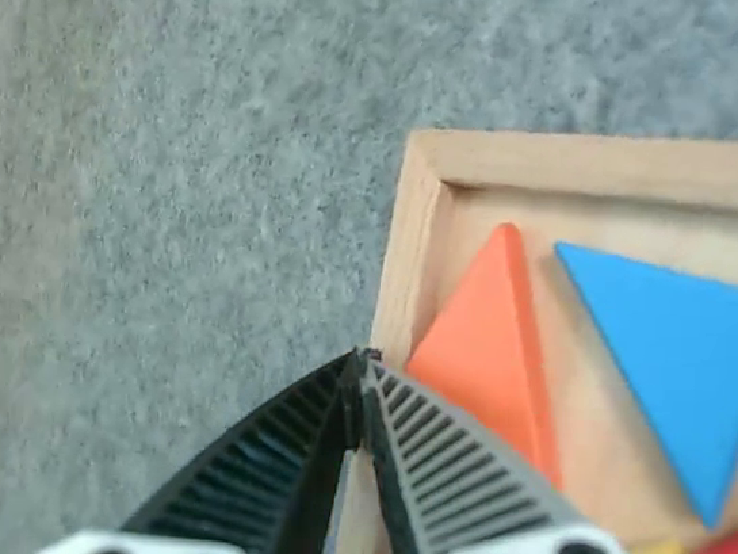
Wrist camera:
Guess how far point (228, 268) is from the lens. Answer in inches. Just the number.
6.5
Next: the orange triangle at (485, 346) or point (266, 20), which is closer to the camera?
orange triangle at (485, 346)
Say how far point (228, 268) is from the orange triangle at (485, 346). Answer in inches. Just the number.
3.3
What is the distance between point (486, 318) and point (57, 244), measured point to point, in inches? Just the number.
7.0
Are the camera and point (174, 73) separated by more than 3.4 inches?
Yes.
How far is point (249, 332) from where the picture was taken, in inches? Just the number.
6.3
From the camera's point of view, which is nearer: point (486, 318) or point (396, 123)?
point (486, 318)
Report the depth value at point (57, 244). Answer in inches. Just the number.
8.8
